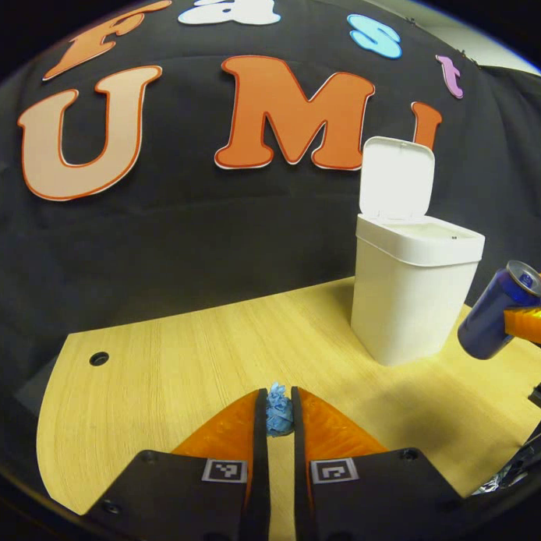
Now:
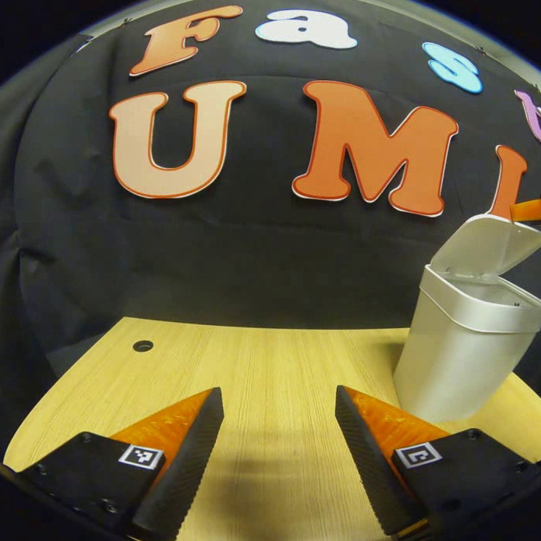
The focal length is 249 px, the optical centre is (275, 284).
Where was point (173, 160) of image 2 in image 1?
[86, 154]
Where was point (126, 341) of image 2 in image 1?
[81, 358]
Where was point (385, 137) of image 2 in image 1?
[304, 102]
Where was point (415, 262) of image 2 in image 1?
[347, 214]
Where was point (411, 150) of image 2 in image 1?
[330, 111]
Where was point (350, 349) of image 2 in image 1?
[301, 308]
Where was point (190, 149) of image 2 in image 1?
[104, 140]
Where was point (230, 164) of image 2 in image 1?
[148, 149]
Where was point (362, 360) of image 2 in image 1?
[316, 316]
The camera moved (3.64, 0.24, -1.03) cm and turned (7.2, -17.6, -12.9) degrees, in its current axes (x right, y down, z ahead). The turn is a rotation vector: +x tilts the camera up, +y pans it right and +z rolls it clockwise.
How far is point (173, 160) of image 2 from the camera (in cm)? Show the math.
Same point in image 1: (86, 154)
Lens distortion: too large to triangulate
Depth by eye ≈ 40.6 cm
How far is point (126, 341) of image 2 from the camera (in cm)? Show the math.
Same point in image 1: (81, 358)
Lens distortion: too large to triangulate
Depth by eye ≈ 55.9 cm
